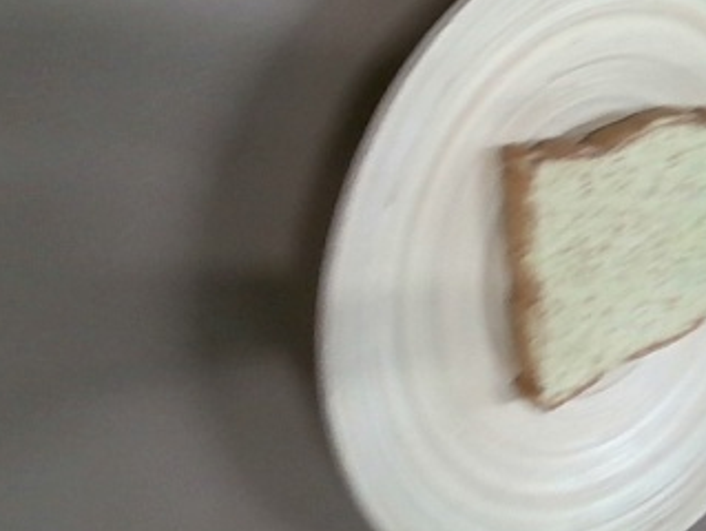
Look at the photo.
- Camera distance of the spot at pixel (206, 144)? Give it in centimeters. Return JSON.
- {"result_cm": 30.0}
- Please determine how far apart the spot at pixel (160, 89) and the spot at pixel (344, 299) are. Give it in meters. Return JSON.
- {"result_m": 0.090}
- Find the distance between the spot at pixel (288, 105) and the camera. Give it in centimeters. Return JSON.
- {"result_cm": 31.1}
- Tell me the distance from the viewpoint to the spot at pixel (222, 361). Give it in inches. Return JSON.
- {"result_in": 12.8}
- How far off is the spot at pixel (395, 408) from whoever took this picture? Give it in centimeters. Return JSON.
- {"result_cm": 33.3}
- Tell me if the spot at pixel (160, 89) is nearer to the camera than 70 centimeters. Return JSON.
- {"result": true}
